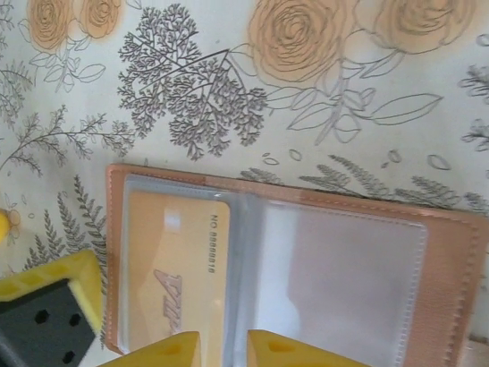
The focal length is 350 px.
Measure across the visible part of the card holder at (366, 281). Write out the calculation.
Actual span ≈ 16.1 cm
Opposite edges: (109, 277), (466, 329)
Span in pixels = √((466 - 109)² + (329 - 277)²) = 361 px
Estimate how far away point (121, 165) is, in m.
0.18
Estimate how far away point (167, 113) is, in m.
0.16
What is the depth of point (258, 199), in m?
0.14
